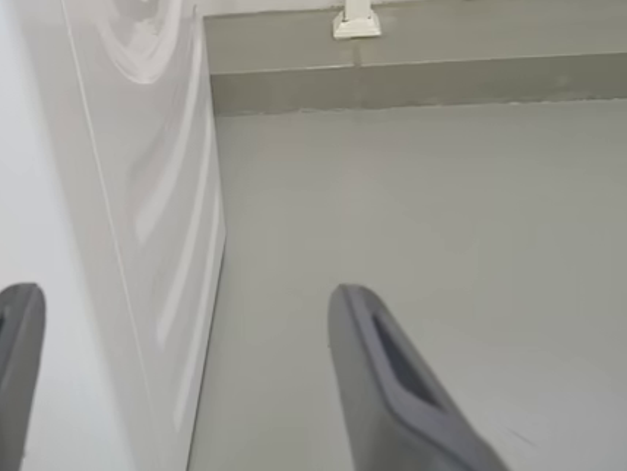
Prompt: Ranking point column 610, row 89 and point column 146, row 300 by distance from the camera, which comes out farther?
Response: Point column 610, row 89

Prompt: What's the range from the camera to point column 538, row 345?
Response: ~0.743 metres

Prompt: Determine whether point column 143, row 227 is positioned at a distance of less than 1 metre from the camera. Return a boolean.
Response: True

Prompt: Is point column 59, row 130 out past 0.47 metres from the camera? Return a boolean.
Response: False

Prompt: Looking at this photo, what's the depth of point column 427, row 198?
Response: ~0.955 metres

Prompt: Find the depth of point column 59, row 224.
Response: ~0.317 metres

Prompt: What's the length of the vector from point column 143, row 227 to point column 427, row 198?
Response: ~0.556 metres

